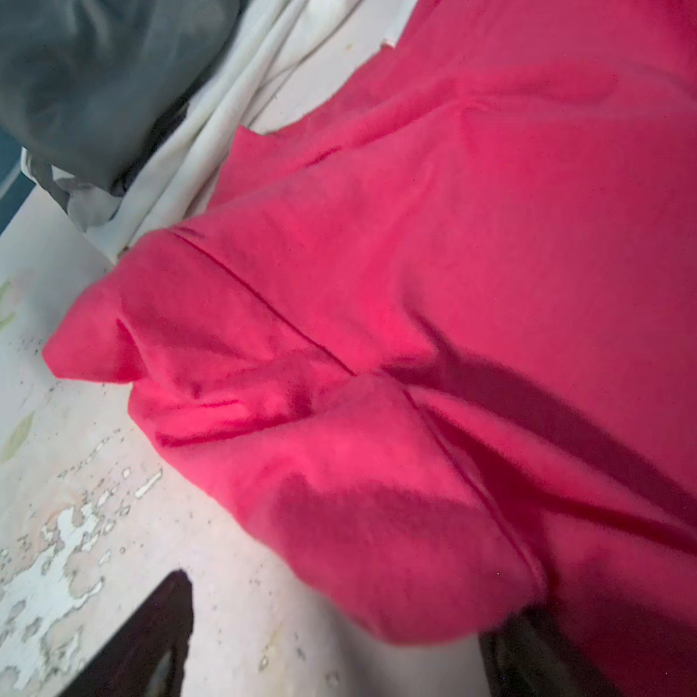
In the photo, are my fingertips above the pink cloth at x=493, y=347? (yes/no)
No.

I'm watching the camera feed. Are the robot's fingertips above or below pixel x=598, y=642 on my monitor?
Above.

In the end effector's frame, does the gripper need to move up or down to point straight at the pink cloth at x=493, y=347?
up

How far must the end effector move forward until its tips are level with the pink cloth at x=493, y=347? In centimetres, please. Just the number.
4.1

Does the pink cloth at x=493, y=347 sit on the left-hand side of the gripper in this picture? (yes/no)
No.

